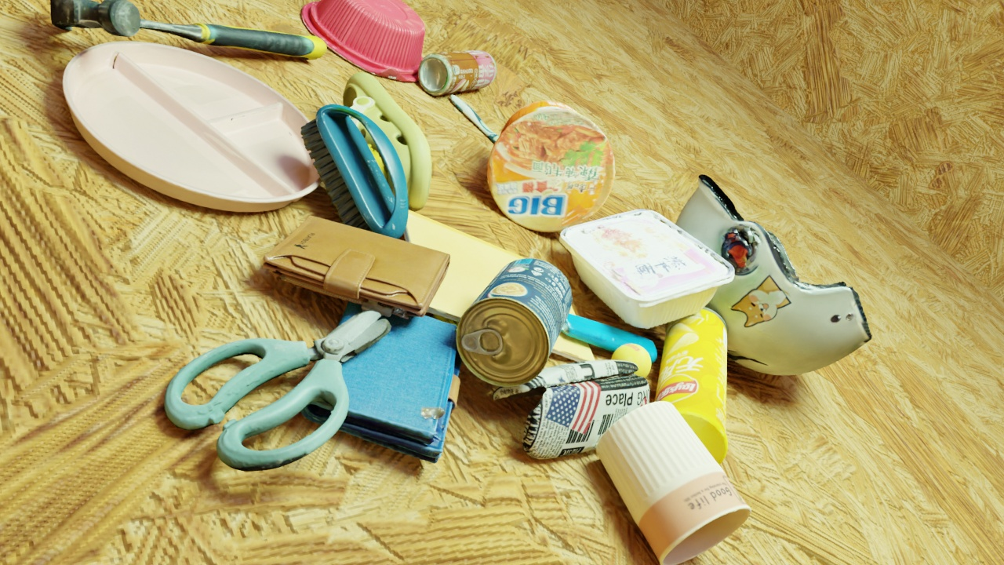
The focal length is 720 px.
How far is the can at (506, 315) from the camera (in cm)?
60.4
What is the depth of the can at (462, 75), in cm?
106.5
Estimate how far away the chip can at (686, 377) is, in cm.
73.7
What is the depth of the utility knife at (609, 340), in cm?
75.1
